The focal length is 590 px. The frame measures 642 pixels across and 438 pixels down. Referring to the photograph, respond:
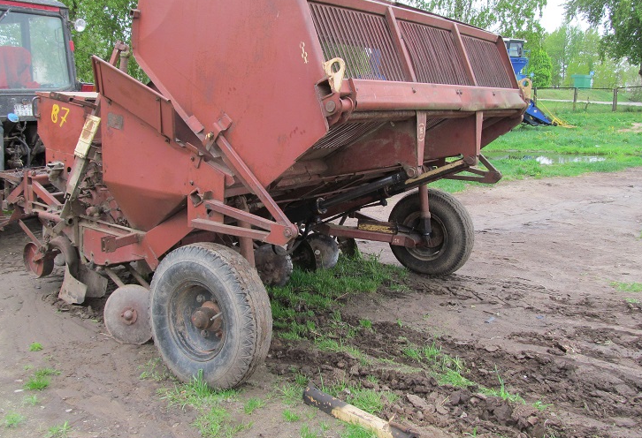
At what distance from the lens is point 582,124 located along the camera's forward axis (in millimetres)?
22808

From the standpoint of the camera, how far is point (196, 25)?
3461 mm

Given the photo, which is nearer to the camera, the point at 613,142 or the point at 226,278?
the point at 226,278

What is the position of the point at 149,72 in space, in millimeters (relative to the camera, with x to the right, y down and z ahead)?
(-1102, -942, 3726)

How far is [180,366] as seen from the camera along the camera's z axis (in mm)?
3513

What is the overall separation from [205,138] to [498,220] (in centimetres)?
589

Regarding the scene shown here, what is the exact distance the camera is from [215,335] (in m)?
3.56

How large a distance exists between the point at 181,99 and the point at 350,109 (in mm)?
1201

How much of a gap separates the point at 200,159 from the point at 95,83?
3.50ft

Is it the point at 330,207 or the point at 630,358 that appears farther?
the point at 330,207

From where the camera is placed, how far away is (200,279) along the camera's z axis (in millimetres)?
3424

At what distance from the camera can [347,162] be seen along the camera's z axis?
415 cm

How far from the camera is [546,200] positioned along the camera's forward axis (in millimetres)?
9634

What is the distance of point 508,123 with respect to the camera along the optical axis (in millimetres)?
5070

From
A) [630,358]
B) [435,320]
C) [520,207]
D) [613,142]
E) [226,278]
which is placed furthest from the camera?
[613,142]

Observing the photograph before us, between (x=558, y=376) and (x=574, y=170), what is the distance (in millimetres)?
9738

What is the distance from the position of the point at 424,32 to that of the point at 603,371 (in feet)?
8.21

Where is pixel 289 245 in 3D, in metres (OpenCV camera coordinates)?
(-0.29, 0.24, 5.33)

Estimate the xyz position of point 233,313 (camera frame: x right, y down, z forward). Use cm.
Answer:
(-49, 53, 326)

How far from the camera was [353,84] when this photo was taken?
2.97m

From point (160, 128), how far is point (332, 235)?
2258mm

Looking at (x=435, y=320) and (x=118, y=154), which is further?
(x=435, y=320)

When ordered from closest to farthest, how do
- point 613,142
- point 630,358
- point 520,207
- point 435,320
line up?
point 630,358
point 435,320
point 520,207
point 613,142
